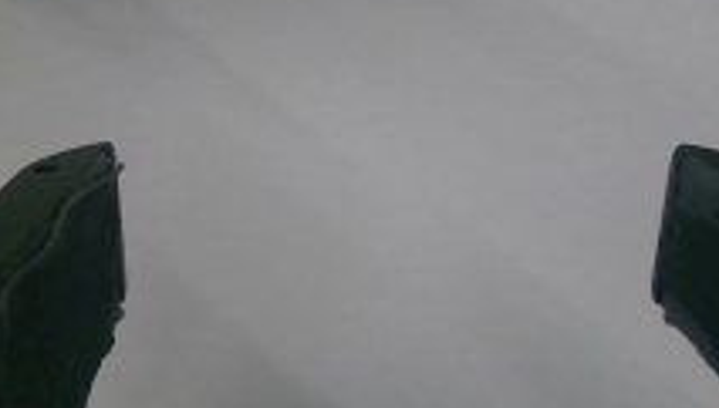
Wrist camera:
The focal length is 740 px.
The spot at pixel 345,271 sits 6.2 inches from the camera.
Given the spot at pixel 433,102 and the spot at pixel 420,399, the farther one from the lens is the spot at pixel 433,102.
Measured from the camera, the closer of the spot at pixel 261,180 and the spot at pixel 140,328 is the spot at pixel 140,328.
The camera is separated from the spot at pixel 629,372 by 6.2 inches.
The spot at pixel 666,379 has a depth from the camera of 6.2 inches.
